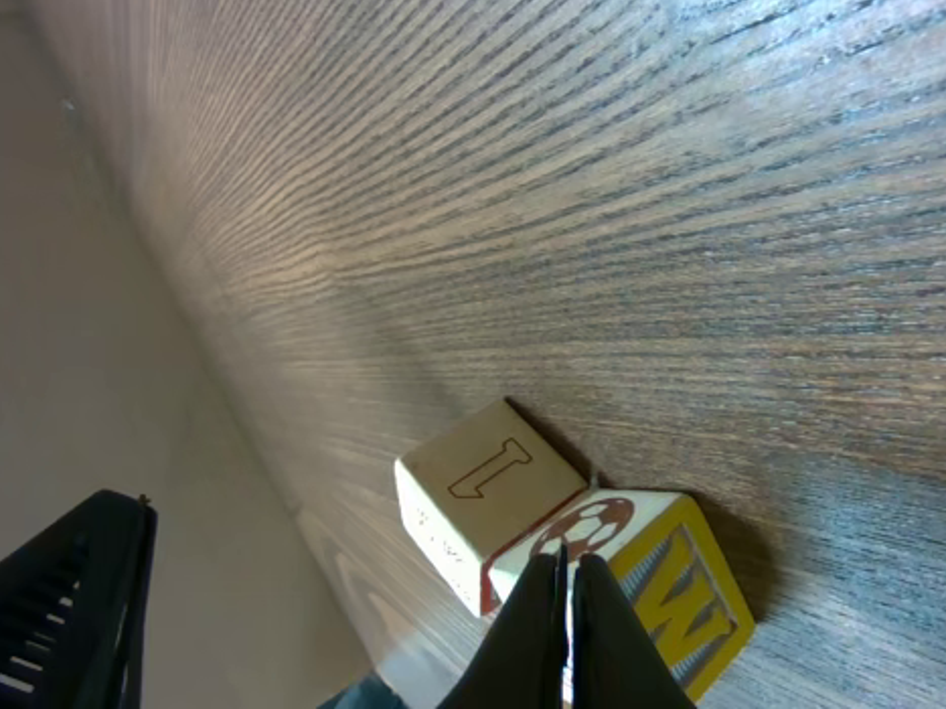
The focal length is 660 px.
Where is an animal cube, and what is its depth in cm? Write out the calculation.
Pixel: (641, 527)
Opposite edges: (548, 522), (752, 630)
Span in the image = √((752 - 548)² + (630 - 522)²) = 231 px
Physical span ≈ 4.1 cm
Distance from the camera = focal length · physical span / span in the image = 660 · 4.1 / 231 = 11.7 cm
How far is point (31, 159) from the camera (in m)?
0.524
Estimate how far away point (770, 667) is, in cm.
11.7
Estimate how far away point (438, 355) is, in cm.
16.3
